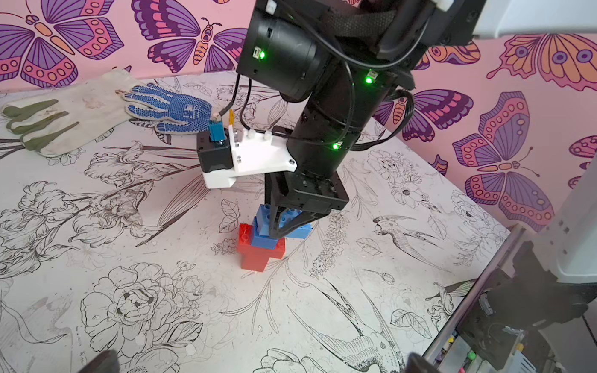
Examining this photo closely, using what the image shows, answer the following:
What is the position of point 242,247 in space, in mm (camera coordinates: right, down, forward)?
(-75, 75, 364)

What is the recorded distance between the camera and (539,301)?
1.412 ft

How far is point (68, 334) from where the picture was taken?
0.270m

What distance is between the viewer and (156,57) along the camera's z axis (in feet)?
2.121

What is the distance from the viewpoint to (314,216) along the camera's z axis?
1.041 ft

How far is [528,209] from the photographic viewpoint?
0.715m

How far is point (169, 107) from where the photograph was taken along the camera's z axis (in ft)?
1.874

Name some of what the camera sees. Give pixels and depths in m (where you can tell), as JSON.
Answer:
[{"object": "long blue brick", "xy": [265, 214]}, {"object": "short blue brick", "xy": [261, 239], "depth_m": 0.355}]

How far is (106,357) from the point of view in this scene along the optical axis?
3.14 inches

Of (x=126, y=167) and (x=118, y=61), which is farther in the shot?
(x=118, y=61)

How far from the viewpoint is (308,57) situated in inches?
8.88

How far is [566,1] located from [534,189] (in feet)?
1.993

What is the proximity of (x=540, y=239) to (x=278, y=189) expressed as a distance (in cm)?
37.0

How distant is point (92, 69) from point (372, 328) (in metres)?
0.690

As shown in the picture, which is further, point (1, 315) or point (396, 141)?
point (396, 141)

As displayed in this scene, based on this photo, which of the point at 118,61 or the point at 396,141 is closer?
the point at 118,61

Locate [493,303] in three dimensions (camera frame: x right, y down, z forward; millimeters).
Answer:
(308, 178, 493)

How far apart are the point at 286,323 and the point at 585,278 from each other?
36.4cm
